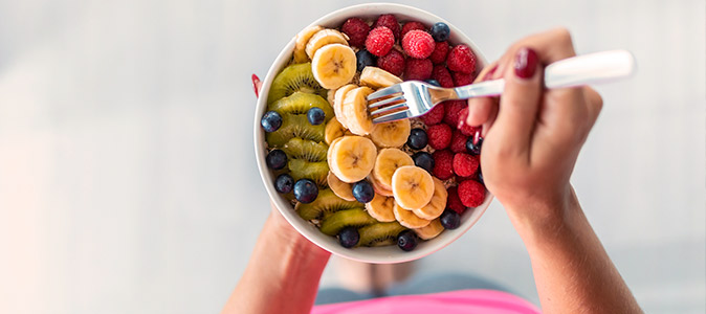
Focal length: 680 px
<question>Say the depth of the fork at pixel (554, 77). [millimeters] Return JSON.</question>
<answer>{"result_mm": 356}</answer>
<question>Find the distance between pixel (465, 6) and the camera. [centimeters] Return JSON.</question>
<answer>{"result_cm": 72.6}</answer>
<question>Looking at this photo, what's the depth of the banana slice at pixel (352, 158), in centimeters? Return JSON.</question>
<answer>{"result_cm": 50.1}</answer>
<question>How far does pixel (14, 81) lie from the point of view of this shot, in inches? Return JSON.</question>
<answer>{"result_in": 28.7}</answer>
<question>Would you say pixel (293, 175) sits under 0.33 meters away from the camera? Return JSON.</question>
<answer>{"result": false}</answer>
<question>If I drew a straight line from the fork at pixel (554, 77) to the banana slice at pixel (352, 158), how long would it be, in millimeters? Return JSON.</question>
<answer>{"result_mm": 184}</answer>
